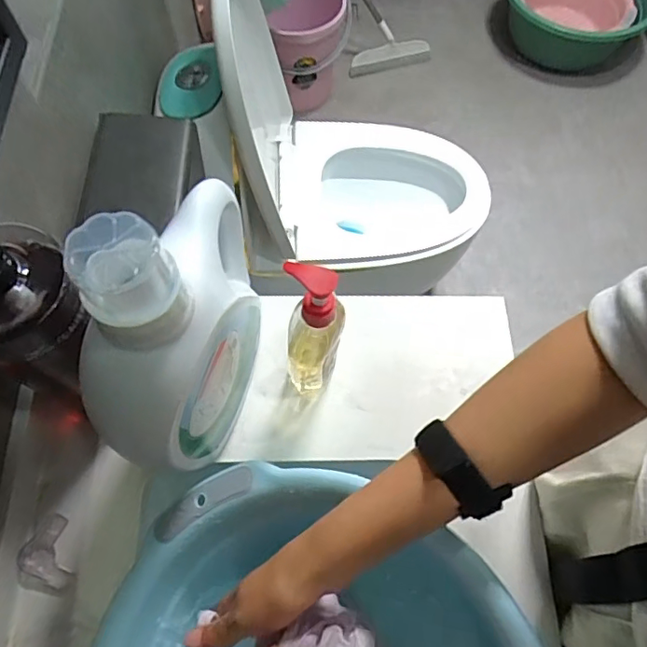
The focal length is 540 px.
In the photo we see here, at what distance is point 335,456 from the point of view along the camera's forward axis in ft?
1.779

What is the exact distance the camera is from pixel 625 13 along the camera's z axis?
200.6 cm

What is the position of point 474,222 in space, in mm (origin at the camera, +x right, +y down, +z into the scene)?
(353, -236, 1249)

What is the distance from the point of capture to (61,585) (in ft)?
1.577

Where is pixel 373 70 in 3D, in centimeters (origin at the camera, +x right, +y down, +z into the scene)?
(18.7, -95.1, 201.4)

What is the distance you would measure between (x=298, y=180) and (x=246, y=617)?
100.4cm

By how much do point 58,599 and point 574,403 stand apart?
0.461m

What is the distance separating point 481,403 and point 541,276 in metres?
1.499

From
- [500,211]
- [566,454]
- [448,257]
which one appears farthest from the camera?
[500,211]

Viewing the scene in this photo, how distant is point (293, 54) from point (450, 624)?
152.3cm

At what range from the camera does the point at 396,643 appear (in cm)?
48.1

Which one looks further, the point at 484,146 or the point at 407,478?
the point at 484,146

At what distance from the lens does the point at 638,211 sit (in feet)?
6.552

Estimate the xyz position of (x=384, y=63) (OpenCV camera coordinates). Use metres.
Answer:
(0.230, -0.979, 2.021)

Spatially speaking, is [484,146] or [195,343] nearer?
[195,343]

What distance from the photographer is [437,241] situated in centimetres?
124.1

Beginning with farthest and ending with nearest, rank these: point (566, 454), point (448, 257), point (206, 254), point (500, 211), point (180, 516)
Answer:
point (500, 211)
point (448, 257)
point (180, 516)
point (206, 254)
point (566, 454)

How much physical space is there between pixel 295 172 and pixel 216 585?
0.941 m

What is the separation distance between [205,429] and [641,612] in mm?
330

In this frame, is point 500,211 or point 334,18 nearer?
point 334,18

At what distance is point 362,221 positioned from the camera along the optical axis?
4.044 ft

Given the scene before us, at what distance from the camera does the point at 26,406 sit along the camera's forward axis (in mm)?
500

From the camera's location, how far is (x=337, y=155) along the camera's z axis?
127.9 cm
